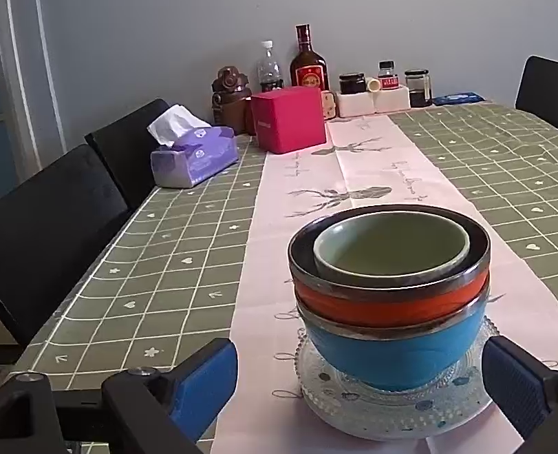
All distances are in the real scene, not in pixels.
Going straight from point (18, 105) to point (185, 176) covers 887 mm.
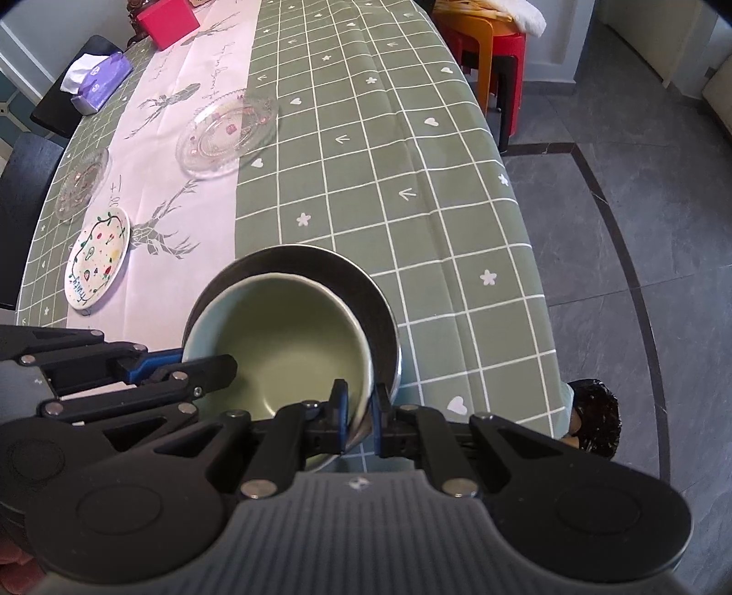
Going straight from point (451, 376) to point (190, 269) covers 277 mm.
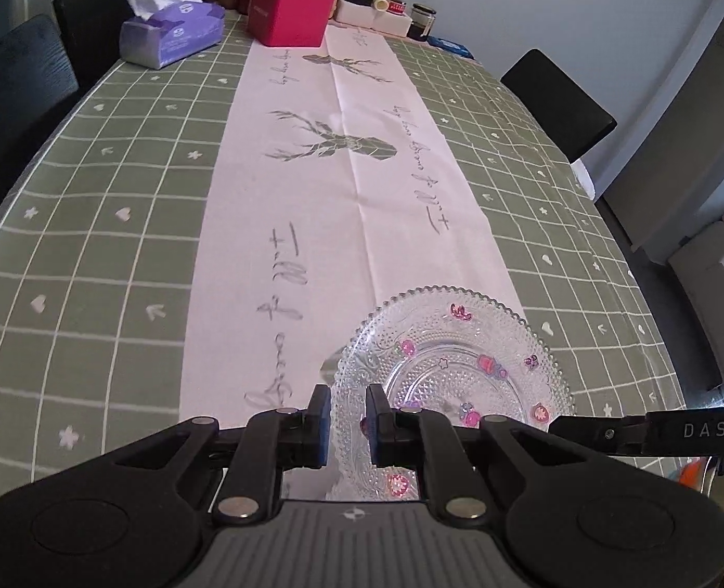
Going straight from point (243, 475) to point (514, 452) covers 58 mm.
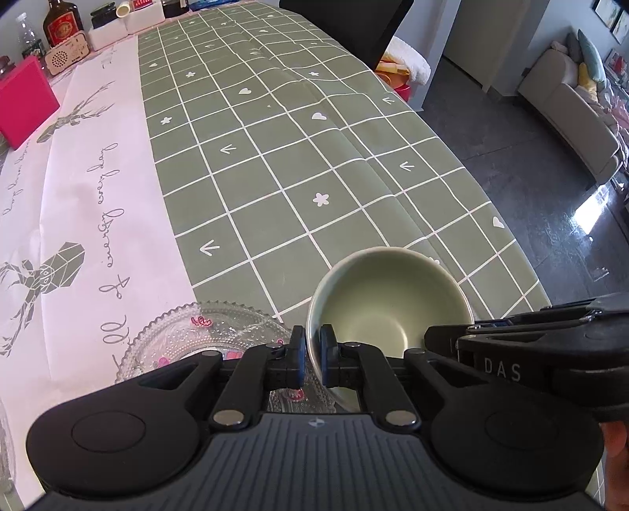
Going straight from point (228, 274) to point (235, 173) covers 99 mm.
